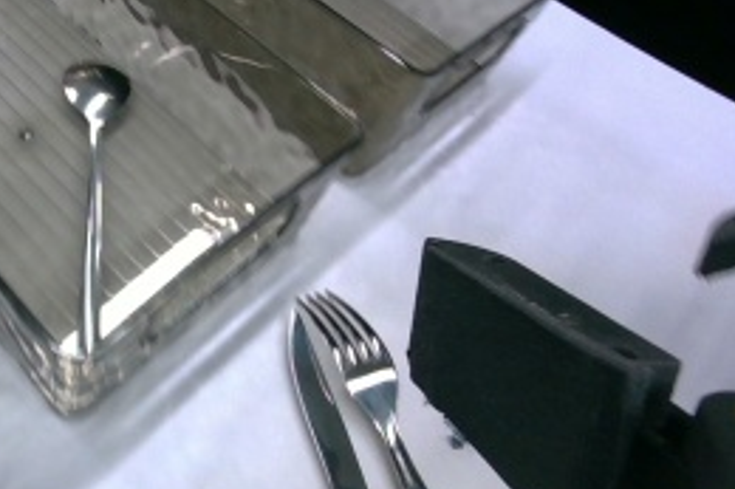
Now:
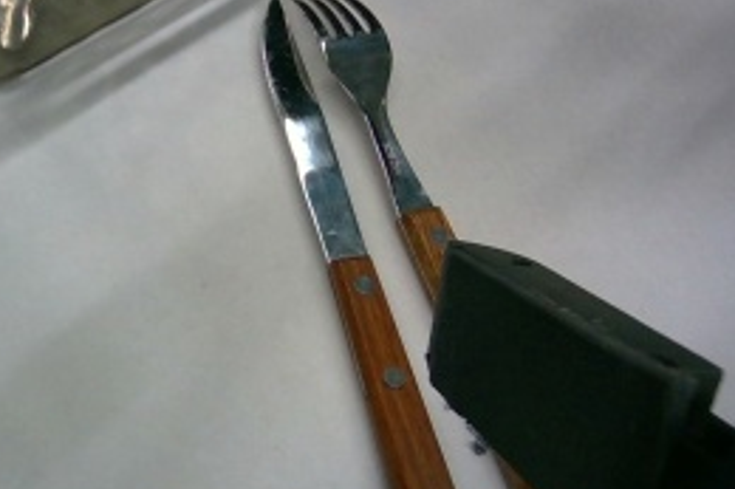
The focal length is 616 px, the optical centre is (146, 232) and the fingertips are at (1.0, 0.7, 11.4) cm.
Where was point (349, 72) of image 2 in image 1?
[364, 393]
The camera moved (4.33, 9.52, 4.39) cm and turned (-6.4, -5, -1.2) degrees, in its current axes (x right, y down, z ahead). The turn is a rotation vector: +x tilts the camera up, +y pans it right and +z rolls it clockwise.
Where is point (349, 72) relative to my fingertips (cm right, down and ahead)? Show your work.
In image 1: (364, 393)
Lens distortion: small
With the camera's turn undone = (364, 393) rotated by (6.4, 5, 1.2) degrees = (418, 331)
Shift in y = 331 - 72 = 259 px
Pixels from centre = 331 - 232 = 99 px
Depth = (focal length * move down - pixels from centre * move ahead) / shift = (616 * 9.52 - 99 * 4.39) / 259 = (5864.32 - 434.61) / 259 = 5429.71 / 259 = 21.0 cm
Right of the camera = (x - centre x) * depth / focal length = (349 - 146) * 21.0 / 616 = 6.9 cm
Down from the camera = (y - centre y) * depth / focal length = (72 - 232) * 21.0 / 616 = -5.5 cm
Offset = (right, down, depth) - fingertips = (6.9, -5.5, 21.0) - (1.0, 0.7, 11.4) = (5.9, -6.2, 9.6) cm
Between the fingers? no
